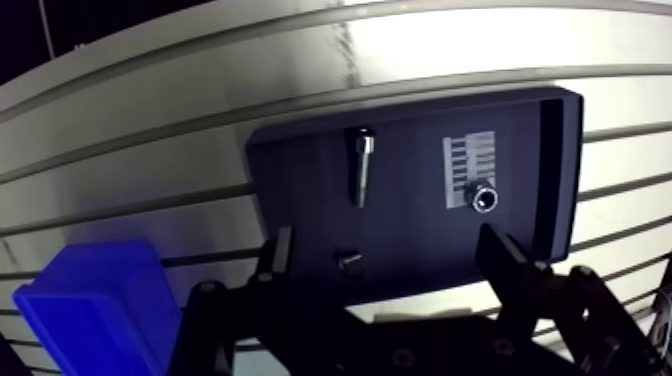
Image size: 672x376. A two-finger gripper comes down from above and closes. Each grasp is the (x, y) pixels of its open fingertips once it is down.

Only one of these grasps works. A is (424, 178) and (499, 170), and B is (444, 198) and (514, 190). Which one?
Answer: B

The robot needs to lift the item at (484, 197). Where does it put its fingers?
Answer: [[456, 215], [504, 173]]

